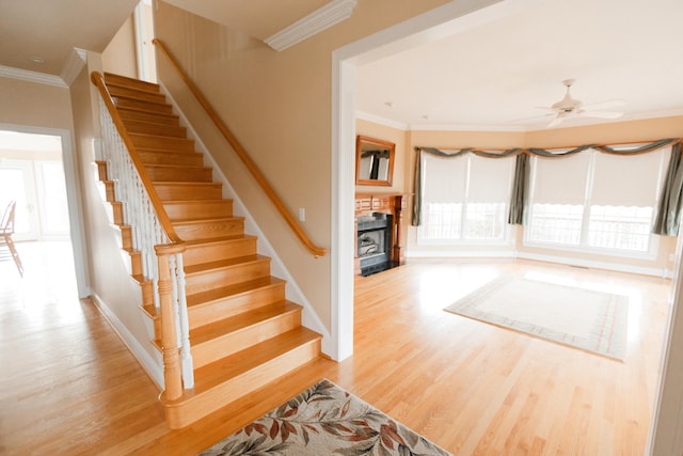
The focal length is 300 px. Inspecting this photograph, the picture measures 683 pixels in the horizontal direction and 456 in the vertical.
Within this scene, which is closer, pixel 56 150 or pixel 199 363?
pixel 199 363

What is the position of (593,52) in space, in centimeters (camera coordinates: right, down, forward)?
(241, -167, 289)

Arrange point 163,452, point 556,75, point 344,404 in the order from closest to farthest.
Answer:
1. point 163,452
2. point 344,404
3. point 556,75

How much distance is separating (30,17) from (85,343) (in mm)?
2702

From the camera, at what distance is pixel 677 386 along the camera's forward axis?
1.06 m

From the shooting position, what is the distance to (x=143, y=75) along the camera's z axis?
528 cm

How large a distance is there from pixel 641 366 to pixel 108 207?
483 cm

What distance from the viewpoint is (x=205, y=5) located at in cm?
207

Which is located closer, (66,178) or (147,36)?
(66,178)

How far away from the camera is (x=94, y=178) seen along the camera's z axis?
10.3 feet

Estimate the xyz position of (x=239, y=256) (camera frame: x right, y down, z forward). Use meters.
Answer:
(-1.02, 0.29, 3.02)

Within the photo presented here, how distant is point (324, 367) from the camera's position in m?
2.45

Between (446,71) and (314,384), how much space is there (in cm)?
343

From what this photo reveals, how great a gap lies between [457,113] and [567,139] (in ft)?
7.52

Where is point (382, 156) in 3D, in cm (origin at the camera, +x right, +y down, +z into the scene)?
(77, -134, 566)

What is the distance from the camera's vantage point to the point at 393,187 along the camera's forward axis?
6.09 meters

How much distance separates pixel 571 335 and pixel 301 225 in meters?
2.87

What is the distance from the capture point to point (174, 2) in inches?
79.9

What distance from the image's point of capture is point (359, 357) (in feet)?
8.53

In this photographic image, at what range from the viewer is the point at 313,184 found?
8.24ft

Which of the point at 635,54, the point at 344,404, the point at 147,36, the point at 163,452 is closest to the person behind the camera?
the point at 163,452

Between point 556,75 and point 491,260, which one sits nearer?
point 556,75

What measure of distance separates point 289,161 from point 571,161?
5631 mm
